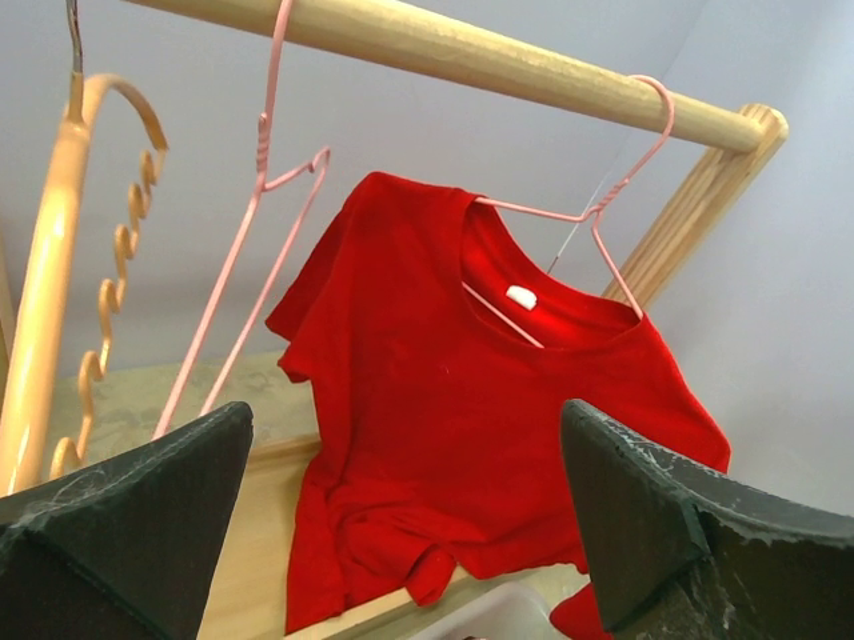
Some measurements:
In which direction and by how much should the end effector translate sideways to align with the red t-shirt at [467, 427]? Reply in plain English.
Maybe 1.8 inches to the right.

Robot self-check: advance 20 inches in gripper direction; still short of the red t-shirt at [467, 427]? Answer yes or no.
no

